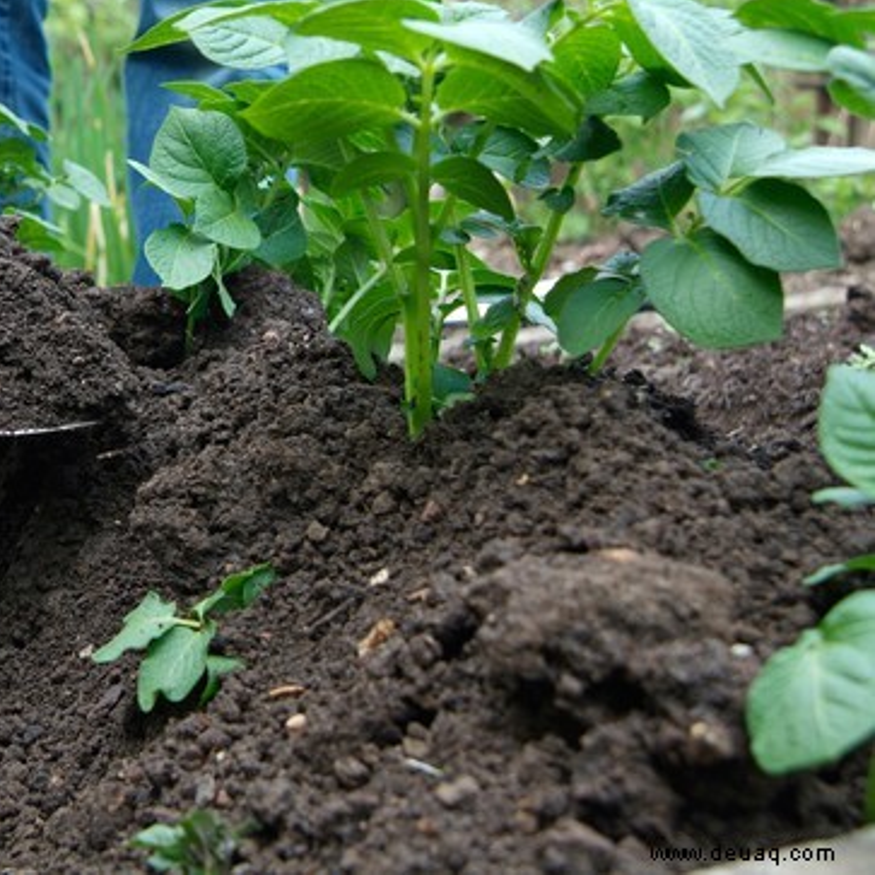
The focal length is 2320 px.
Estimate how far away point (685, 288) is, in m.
1.236
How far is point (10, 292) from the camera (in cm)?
154.8
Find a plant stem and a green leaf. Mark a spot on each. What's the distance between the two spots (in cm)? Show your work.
Plant stem: at (533, 275), depth ≈ 133.0 cm
Green leaf: at (329, 102), depth ≈ 122.5 cm
Offset across the image ≈ 15.0 cm
Depth offset = 133.0 - 122.5 = 10.5 cm
Straight-line distance = sqrt(offset across the image^2 + depth offset^2) = sqrt(15.0^2 + 10.5^2) = 18.3 cm
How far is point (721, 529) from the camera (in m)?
1.177
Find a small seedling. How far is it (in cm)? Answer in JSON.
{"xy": [184, 639], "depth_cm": 129.5}
